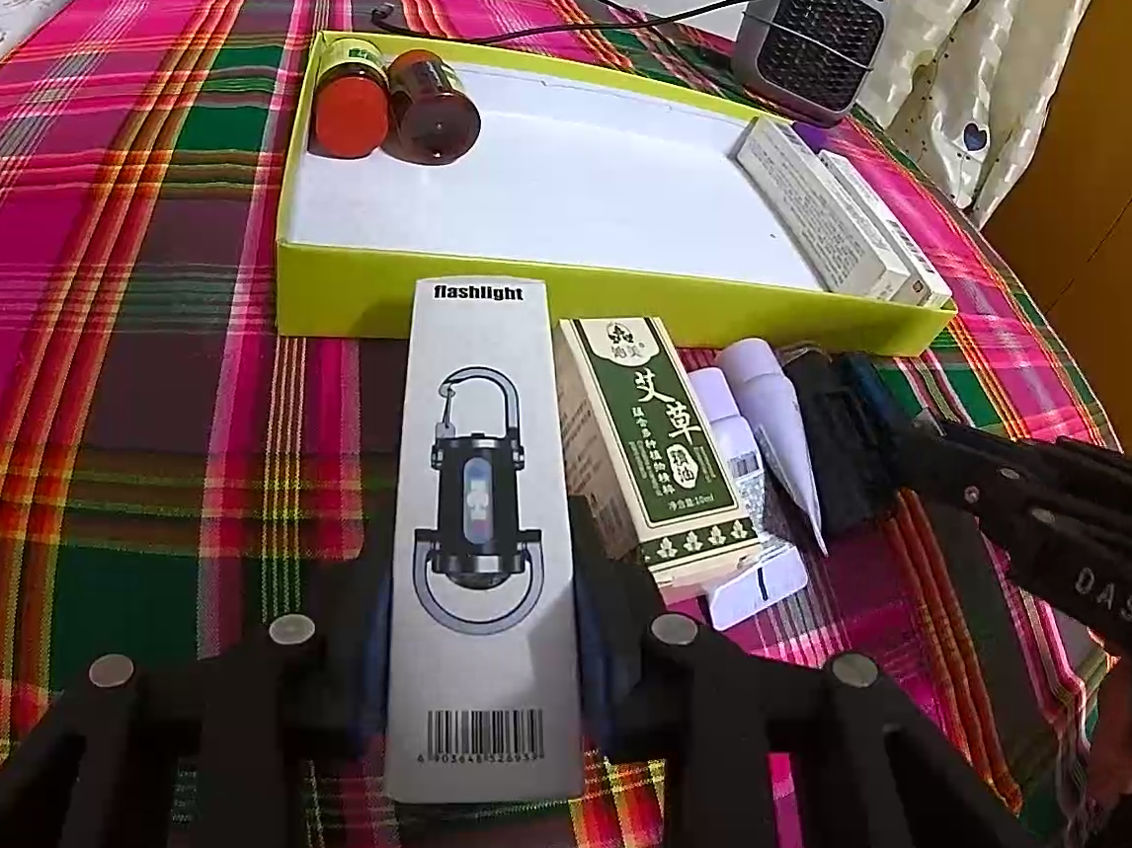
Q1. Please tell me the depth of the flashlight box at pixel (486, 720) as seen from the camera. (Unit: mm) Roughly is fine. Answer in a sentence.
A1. Its depth is about 81mm.

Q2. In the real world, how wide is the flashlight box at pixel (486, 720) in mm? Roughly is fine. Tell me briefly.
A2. Best guess: 30mm.

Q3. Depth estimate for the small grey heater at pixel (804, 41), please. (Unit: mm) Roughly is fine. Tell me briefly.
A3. 375mm or so.

